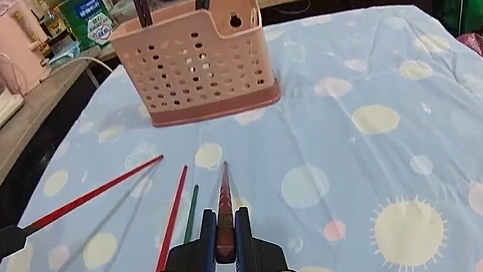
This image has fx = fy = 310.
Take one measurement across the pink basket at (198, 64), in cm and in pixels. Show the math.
Real size ≈ 15.7 cm
Edge pixels: (179, 3), (208, 118)
Apparent size = √((208 − 179)² + (118 − 3)²) = 119 px
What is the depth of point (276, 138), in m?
0.338
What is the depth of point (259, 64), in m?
0.365
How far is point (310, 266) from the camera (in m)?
0.223
